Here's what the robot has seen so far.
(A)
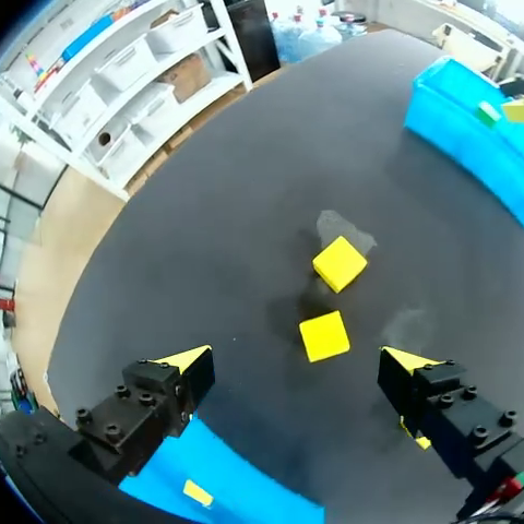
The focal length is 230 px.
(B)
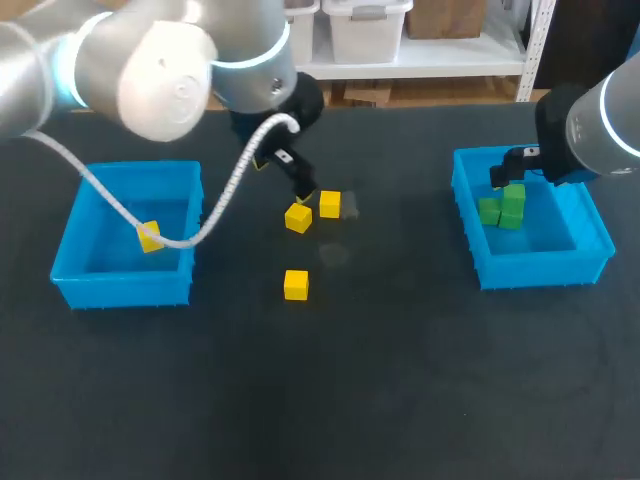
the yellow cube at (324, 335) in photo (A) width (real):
1.2 inches
